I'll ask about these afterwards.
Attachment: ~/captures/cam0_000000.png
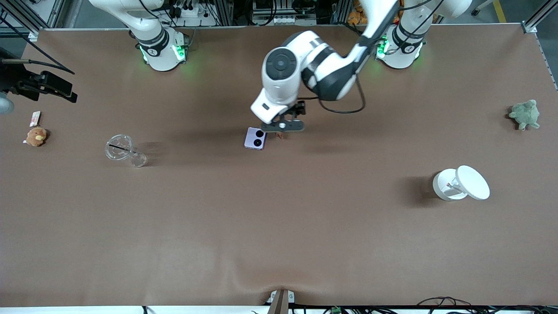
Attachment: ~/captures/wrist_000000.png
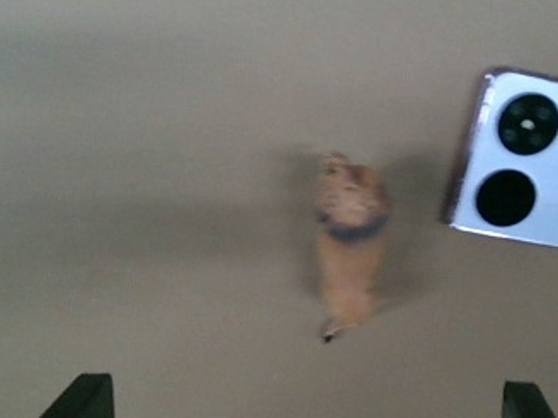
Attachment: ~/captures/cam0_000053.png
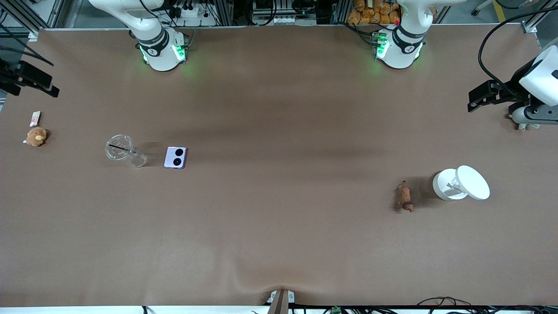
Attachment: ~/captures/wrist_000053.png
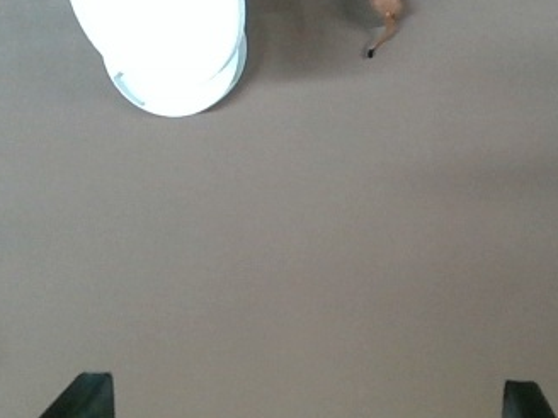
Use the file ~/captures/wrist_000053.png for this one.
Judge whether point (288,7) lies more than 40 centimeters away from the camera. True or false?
true
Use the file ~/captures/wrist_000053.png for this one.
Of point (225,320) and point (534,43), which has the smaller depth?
point (534,43)
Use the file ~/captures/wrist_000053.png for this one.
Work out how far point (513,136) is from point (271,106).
about 22.1 centimeters
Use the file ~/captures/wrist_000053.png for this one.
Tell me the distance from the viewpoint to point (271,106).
about 59.8 centimeters
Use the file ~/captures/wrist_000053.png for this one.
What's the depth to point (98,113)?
about 61.9 centimeters
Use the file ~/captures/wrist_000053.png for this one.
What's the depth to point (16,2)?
about 59.8 centimeters
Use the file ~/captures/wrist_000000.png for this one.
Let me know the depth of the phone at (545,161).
about 30.8 centimeters
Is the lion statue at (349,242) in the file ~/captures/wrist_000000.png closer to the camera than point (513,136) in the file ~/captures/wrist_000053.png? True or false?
true
